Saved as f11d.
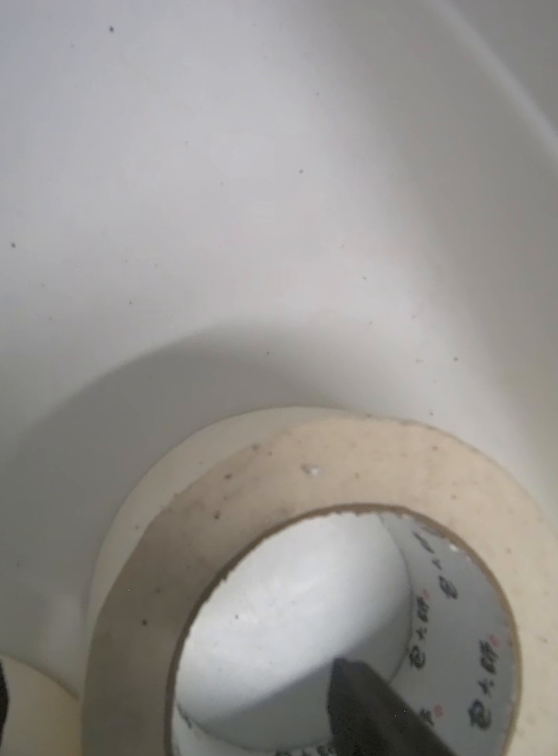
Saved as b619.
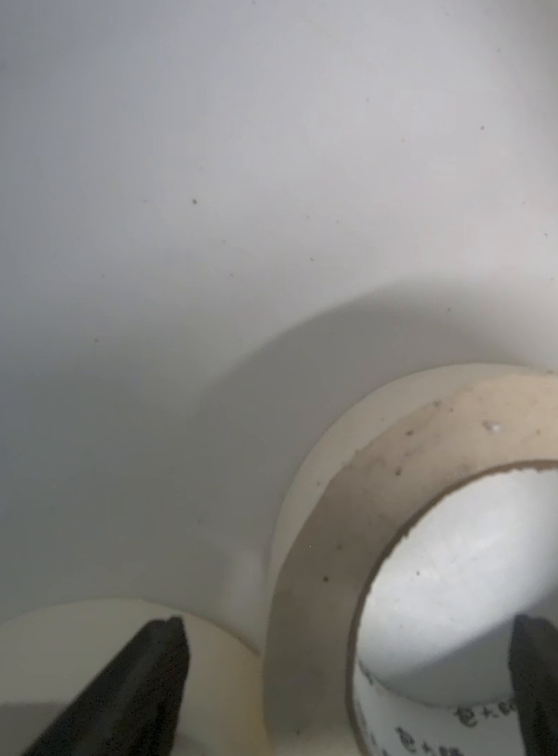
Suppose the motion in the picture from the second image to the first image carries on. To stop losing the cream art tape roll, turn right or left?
left
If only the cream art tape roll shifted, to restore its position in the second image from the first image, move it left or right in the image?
right
